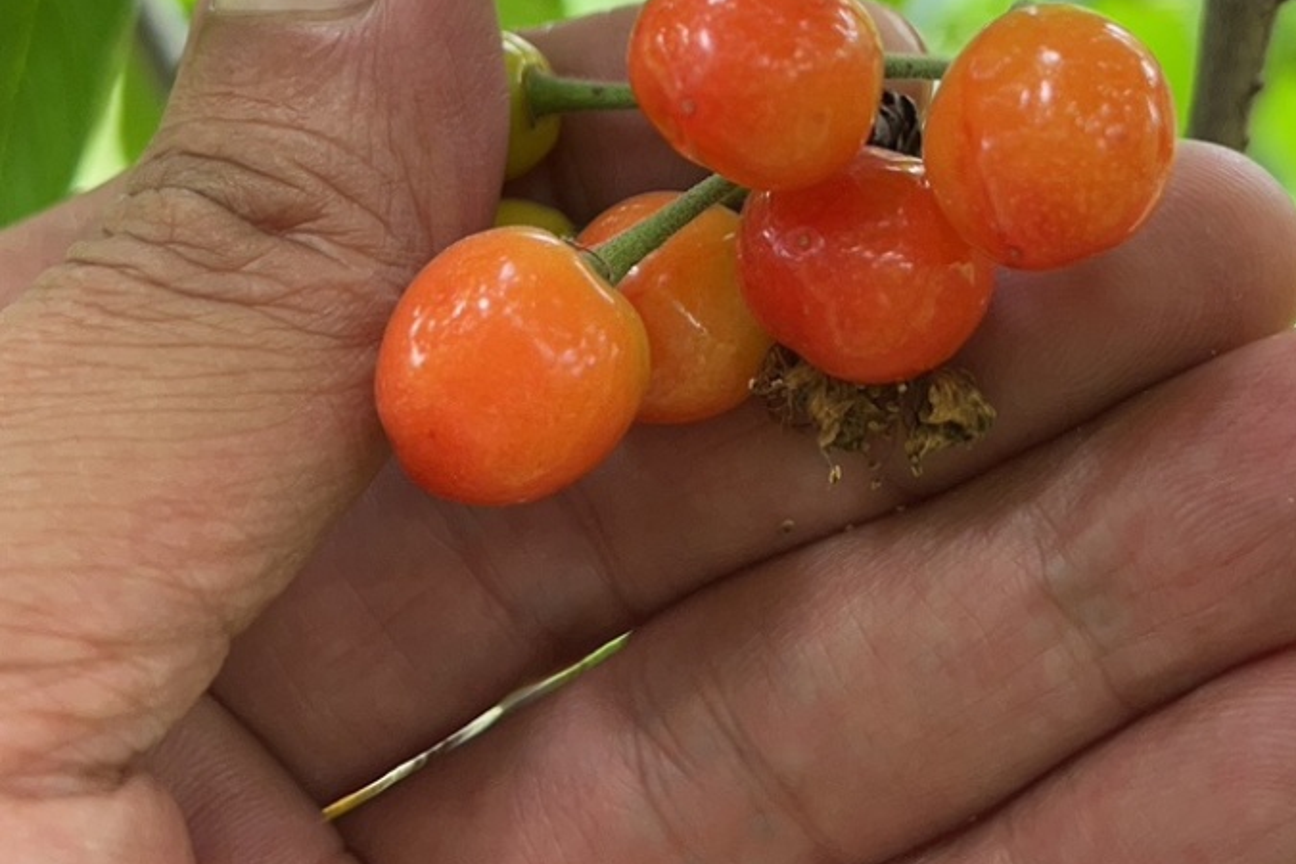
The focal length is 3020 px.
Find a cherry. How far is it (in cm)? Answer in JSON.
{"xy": [509, 370], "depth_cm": 21.0}
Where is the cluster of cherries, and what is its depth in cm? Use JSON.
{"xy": [765, 221], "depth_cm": 22.1}
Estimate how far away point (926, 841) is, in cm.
28.2
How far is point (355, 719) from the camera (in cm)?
29.4
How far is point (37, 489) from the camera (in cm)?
22.3
